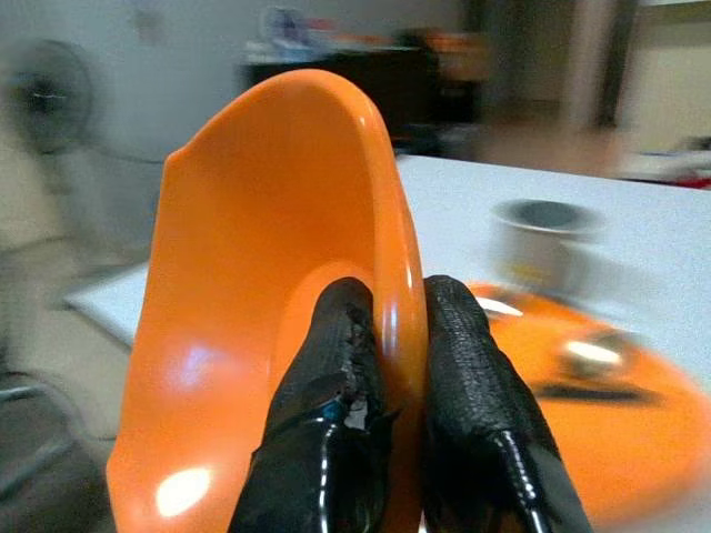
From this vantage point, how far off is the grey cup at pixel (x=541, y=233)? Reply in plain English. Relative to the camera, the grey cup at pixel (x=541, y=233) sits at a depth of 16.1 inches.
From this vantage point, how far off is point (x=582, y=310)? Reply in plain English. Relative to the camera, point (x=582, y=310) sits at a depth of 16.3 inches.
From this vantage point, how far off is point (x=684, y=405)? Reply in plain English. Relative to the camera, point (x=684, y=405) sits at a depth of 11.2 inches.
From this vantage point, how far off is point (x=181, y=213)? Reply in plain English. Relative to the camera, point (x=181, y=213) sits at a depth of 7.8 inches.
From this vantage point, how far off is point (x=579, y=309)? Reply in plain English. Relative to the camera, point (x=579, y=309) sits at a depth of 16.4 inches.
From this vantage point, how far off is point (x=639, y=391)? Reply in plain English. Relative to the camera, point (x=639, y=391) sits at a depth of 11.8 inches.
